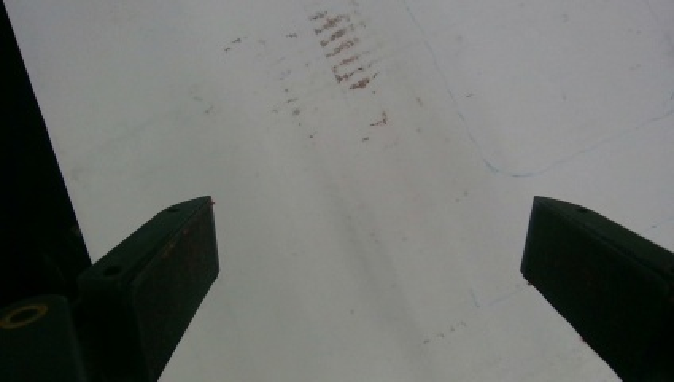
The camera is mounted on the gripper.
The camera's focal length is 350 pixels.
Seen from the camera, the spot at pixel column 134, row 328 lies at a depth of sixty-one millimetres.
The distance separating the spot at pixel column 515, row 172 and the spot at pixel column 323, row 349 is roughly one hundred ninety-five millimetres.
From the lens, the spot at pixel column 511, row 121 is about two hundred sixty-seven millimetres away.
The spot at pixel column 439, row 58 lies at roughly two hundred seventy-three millimetres from the camera.
The distance between the lens and the spot at pixel column 515, row 172 is two hundred sixty-three millimetres.
The distance from the camera to the spot at pixel column 479, row 196 is two hundred sixty-one millimetres.
